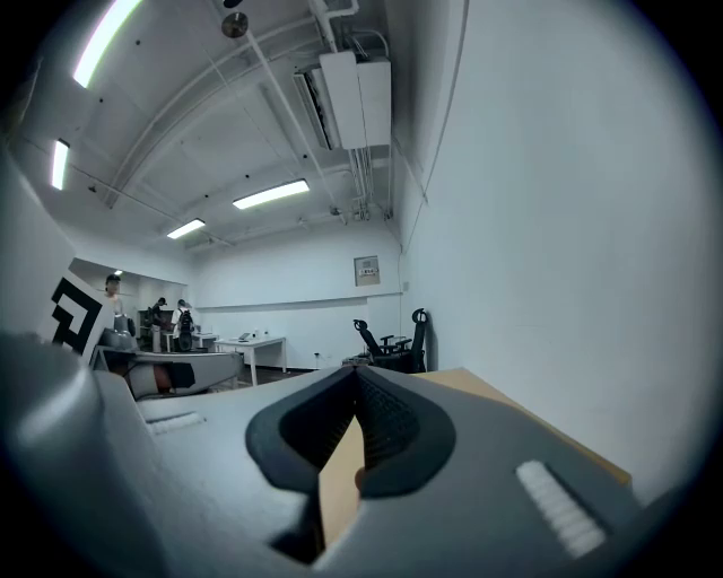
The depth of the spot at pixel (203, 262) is 12.0 ft.
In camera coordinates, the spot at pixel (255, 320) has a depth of 10.8 ft.
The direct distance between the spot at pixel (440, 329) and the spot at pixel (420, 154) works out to 5.0 ft.
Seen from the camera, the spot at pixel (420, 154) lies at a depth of 4.0 ft.
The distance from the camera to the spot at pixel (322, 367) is 9.7 ft.
